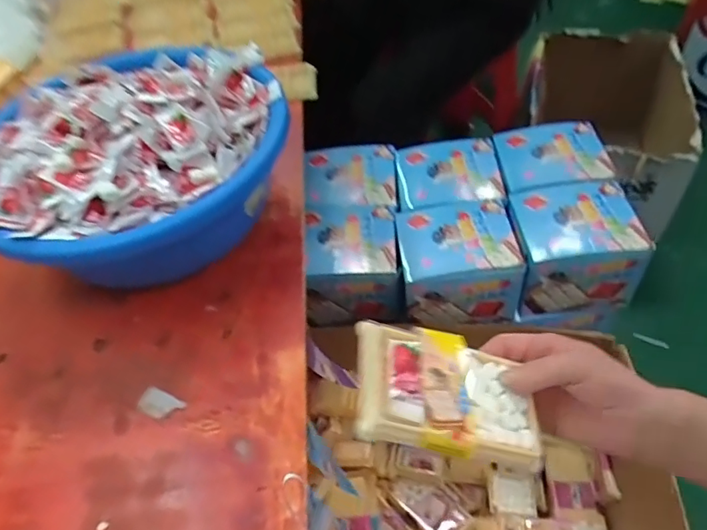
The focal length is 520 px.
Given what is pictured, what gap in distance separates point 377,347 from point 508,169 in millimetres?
581

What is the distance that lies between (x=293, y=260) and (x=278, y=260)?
0.018m

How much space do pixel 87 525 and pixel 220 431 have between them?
0.115m

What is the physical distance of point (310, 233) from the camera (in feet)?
2.542

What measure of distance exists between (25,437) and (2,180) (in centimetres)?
23.1

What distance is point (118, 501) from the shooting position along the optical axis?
0.401 meters

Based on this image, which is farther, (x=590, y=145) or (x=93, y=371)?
(x=590, y=145)

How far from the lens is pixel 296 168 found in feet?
2.112

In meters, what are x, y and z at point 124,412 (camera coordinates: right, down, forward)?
(-0.199, 0.129, 0.449)

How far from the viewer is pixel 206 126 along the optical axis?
474 millimetres

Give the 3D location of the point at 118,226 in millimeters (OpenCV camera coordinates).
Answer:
(-207, -34, 453)

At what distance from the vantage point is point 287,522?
1.252 feet

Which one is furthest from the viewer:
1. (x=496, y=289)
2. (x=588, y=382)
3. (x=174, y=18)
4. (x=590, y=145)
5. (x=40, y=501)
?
(x=174, y=18)

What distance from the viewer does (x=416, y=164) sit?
86.9cm

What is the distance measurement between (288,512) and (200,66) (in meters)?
0.458

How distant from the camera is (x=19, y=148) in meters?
0.478

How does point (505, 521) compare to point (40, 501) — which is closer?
point (40, 501)

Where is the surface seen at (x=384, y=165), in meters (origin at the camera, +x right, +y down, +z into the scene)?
(0.053, -0.167, 0.865)

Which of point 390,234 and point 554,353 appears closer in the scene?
point 554,353

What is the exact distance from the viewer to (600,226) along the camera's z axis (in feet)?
2.434

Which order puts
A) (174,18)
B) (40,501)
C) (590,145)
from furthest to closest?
(174,18) → (590,145) → (40,501)

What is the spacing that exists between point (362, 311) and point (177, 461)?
1.357 feet

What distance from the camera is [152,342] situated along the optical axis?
0.492 metres
